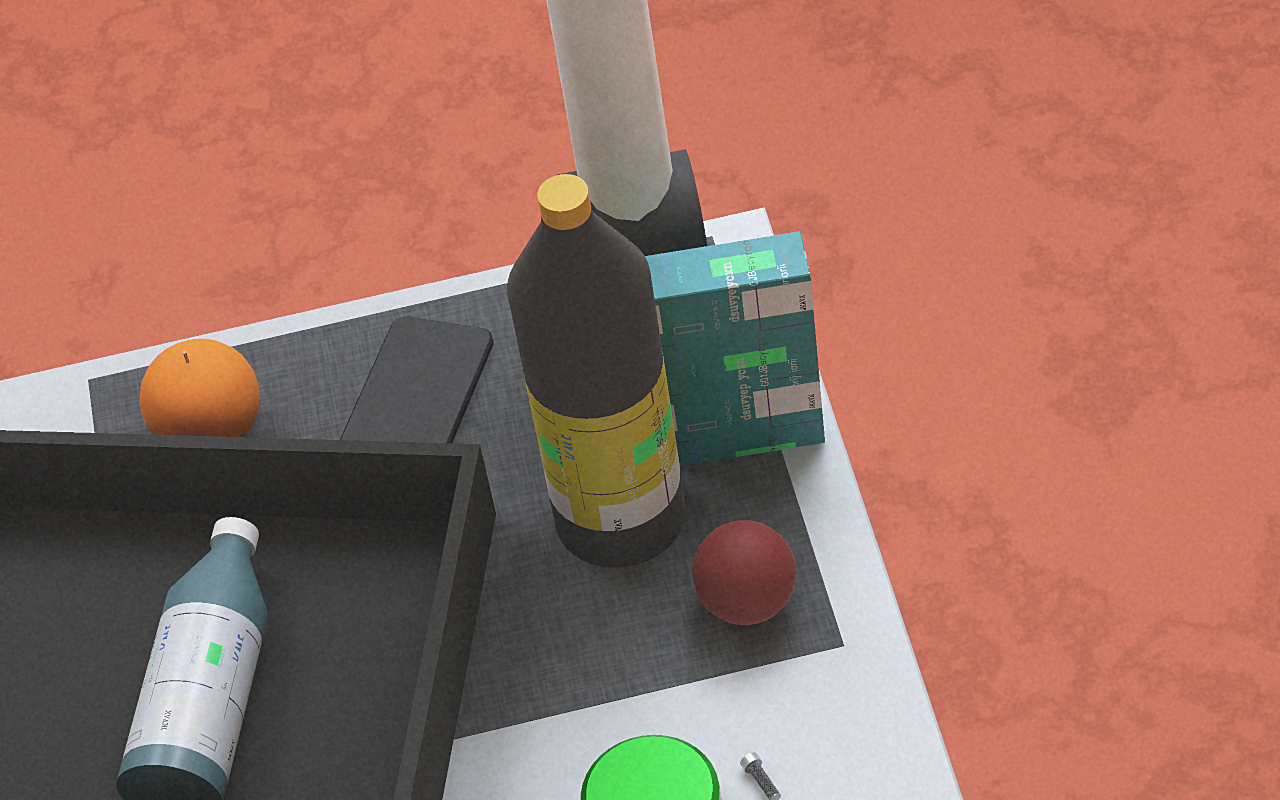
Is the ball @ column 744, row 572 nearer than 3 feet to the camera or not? Nope.
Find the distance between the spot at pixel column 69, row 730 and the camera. The camera is 6.2 feet from the spot at pixel column 69, row 730.
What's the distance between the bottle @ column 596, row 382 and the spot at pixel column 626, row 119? roughly 0.6 feet
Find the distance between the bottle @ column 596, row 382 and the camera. 5.9 feet or so.
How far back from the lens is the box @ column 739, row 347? That's 6.2 feet.
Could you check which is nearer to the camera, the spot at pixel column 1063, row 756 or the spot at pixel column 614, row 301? Closer: the spot at pixel column 614, row 301
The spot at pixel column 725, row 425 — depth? That's 6.4 feet.
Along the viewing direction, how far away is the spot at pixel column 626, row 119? It's about 6.1 feet away.
